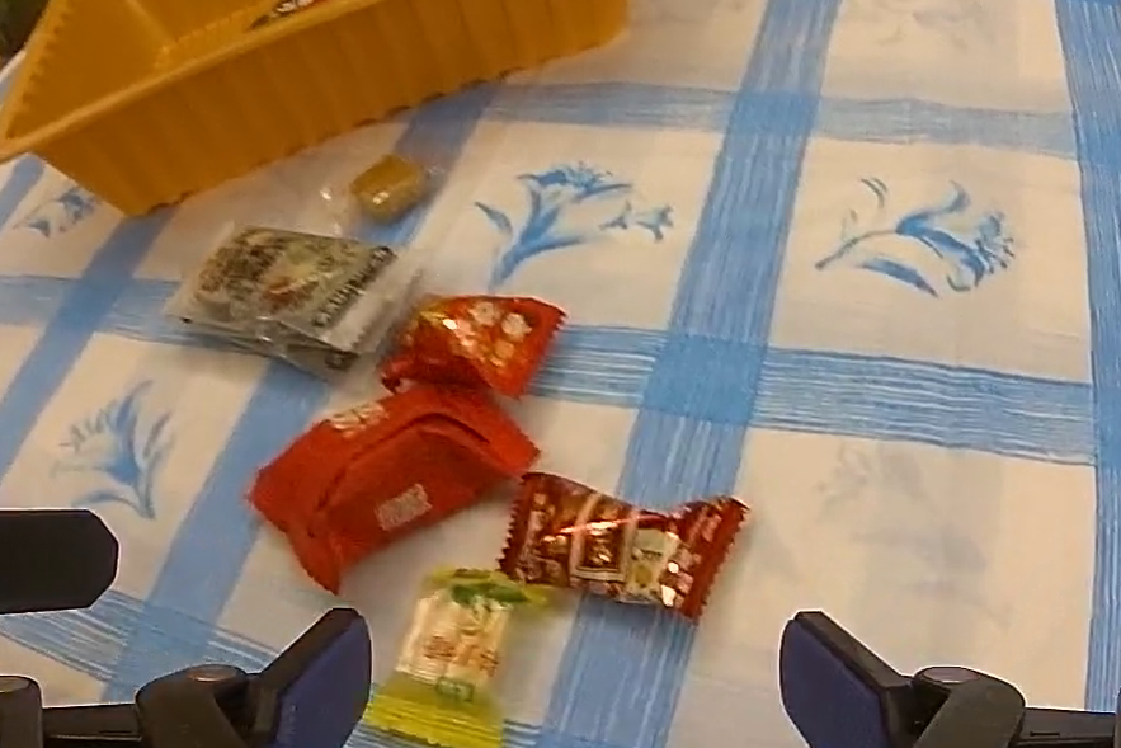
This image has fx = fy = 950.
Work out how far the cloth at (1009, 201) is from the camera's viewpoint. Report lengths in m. 0.261
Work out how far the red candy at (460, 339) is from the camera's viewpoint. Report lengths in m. 0.246
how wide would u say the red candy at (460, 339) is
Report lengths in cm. 2.4
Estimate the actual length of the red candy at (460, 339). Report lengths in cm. 4.2
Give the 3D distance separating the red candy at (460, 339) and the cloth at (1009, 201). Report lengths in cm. 16.7
